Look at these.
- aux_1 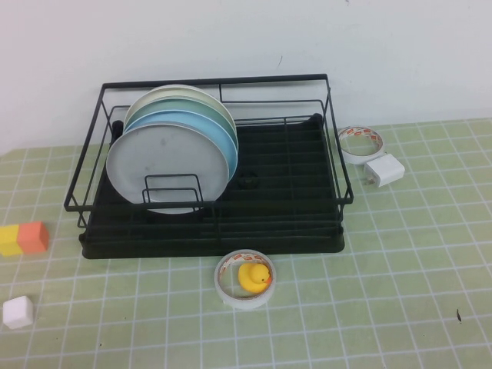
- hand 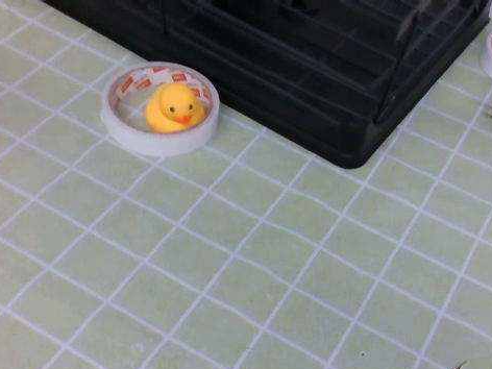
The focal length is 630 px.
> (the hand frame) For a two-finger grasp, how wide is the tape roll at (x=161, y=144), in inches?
3.6 in.
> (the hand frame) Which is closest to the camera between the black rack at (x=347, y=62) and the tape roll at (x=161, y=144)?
The tape roll.
